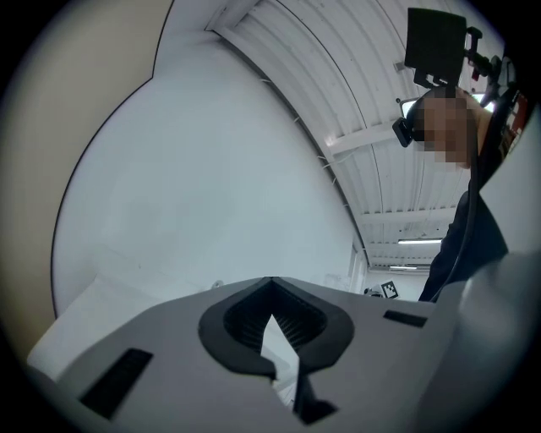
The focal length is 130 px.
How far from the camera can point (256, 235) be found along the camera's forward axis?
85.1cm

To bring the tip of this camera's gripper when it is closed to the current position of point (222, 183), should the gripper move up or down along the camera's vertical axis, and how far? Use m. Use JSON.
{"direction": "up", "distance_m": 0.250}

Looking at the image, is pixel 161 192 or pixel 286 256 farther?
pixel 286 256

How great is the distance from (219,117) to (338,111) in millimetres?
1363

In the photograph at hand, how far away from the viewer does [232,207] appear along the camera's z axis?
2.434ft

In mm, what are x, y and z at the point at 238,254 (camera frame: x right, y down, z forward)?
(-194, 229, 749)

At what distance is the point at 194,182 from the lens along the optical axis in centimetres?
59.6

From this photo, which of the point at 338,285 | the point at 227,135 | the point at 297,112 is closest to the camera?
the point at 227,135

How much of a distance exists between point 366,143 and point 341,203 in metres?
1.25

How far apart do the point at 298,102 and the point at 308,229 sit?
4.609ft

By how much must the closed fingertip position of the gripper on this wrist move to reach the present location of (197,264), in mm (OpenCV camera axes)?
(-380, 186, 468)

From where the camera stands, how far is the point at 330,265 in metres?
1.71

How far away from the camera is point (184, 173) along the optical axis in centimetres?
55.9

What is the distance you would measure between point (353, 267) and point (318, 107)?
14.587ft

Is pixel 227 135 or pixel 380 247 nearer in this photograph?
pixel 227 135

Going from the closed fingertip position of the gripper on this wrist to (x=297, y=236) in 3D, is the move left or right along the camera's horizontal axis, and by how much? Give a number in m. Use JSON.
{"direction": "right", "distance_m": 0.240}

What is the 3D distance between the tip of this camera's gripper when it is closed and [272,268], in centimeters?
88.6

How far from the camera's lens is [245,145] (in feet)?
2.72

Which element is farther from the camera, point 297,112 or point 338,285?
point 297,112

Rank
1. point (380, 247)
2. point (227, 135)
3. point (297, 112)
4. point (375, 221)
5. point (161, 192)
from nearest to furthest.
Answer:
point (161, 192) → point (227, 135) → point (297, 112) → point (375, 221) → point (380, 247)

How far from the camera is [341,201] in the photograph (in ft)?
7.47

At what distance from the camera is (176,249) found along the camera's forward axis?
0.52 meters

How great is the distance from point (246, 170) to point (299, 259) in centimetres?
91.8

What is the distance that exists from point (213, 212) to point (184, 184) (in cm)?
20.8

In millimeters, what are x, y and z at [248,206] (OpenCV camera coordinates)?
(-147, -70, 822)

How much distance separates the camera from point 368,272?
5.32 m

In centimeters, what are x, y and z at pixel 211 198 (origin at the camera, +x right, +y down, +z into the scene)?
(-32.2, -10.5, 65.9)
